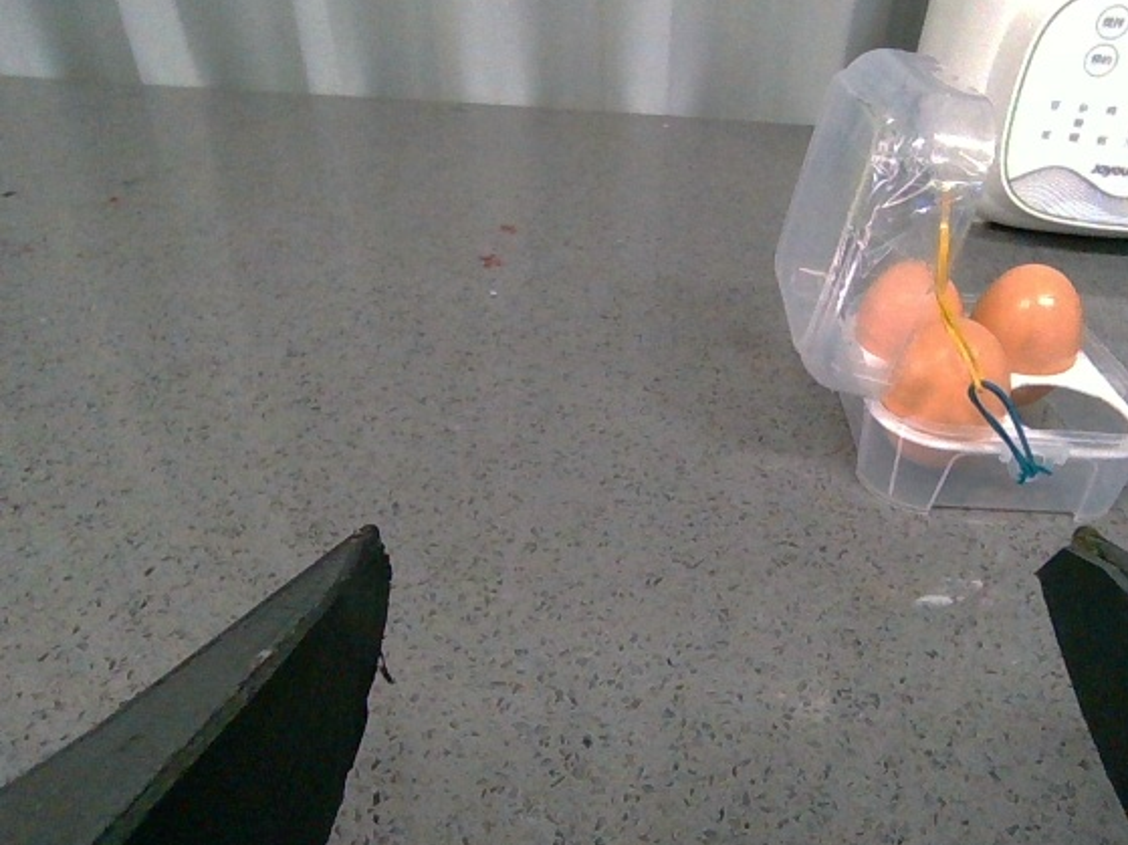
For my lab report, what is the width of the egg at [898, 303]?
I'd put it at 3.1 cm.
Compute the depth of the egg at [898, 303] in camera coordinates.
24.5 cm.
